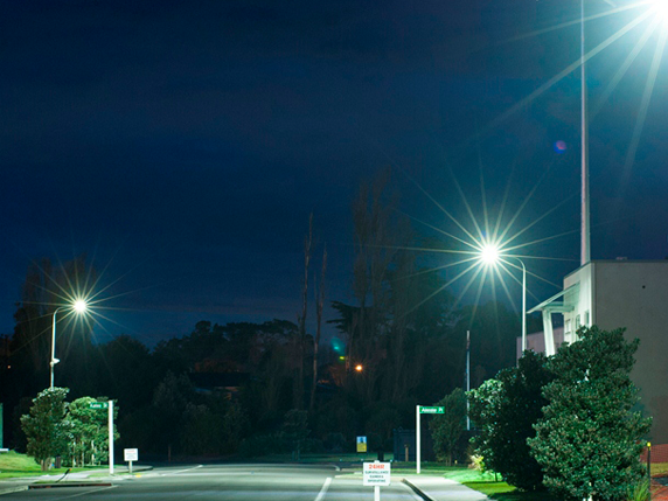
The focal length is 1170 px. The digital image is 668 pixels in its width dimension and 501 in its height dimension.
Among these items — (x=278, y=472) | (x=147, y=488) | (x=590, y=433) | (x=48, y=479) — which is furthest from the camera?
(x=278, y=472)

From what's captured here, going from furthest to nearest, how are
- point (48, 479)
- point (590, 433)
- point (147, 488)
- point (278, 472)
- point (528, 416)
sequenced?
point (278, 472)
point (48, 479)
point (147, 488)
point (528, 416)
point (590, 433)

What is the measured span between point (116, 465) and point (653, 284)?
39728mm

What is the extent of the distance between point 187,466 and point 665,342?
33761mm

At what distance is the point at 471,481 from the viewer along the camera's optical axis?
4385 centimetres

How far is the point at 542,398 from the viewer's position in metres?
34.2

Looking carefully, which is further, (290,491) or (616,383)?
(290,491)

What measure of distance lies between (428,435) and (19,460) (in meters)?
26.5

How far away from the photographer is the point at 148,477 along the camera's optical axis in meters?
52.5

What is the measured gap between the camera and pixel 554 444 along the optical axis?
91.6 feet

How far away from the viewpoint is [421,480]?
4655 cm

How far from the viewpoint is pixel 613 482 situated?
27625 mm

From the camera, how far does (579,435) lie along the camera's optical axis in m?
27.6

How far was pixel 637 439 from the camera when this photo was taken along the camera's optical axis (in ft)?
91.3

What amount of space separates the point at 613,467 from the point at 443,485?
601 inches

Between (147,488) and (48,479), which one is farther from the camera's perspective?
(48,479)

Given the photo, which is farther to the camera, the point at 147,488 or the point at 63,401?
the point at 63,401

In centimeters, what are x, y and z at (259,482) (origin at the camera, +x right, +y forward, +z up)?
(-278, 4508, -881)

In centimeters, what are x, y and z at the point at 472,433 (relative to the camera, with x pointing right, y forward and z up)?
(684, 5778, -904)

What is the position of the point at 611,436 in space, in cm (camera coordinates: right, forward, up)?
(657, 2753, -440)

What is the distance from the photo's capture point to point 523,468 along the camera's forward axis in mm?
33373

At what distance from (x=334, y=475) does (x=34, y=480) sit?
13163mm

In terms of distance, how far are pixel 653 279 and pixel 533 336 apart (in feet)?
105
